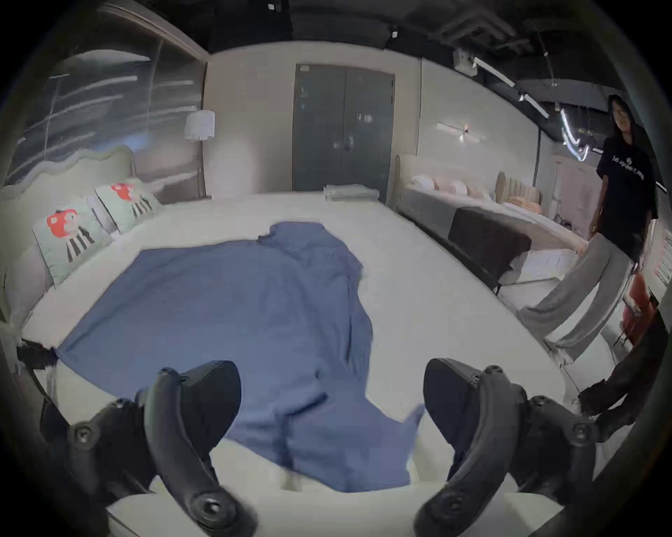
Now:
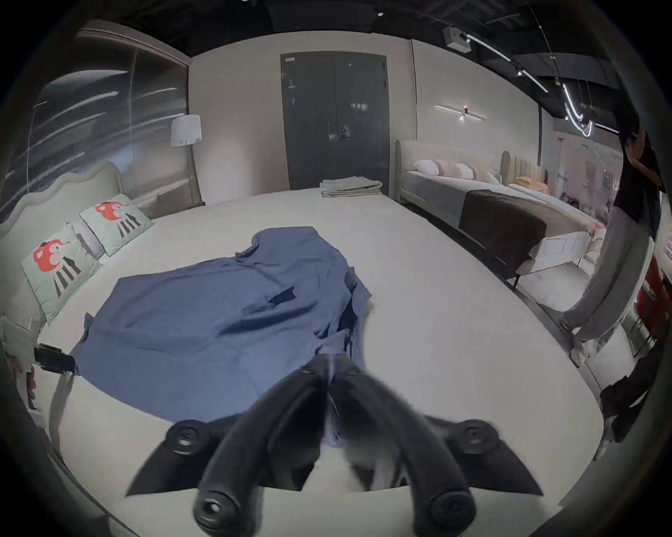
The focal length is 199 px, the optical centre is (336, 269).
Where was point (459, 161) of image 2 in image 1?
[455, 178]
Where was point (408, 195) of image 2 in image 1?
[403, 206]
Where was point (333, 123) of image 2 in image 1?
[339, 133]
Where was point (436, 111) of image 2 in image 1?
[438, 129]
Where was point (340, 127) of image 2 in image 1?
[345, 138]
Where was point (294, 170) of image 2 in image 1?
[298, 174]
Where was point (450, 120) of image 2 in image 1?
[450, 139]
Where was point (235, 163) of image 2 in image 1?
[242, 162]
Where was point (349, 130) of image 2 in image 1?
[353, 141]
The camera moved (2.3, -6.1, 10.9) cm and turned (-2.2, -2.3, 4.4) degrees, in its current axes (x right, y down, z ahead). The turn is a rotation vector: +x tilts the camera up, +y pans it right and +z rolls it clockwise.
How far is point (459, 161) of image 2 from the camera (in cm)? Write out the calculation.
In image 1: (455, 178)
Lens distortion: too large to triangulate
Depth ≈ 235.0 cm
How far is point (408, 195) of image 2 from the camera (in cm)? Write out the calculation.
In image 1: (403, 206)
Lens distortion: too large to triangulate
Depth ≈ 240.3 cm
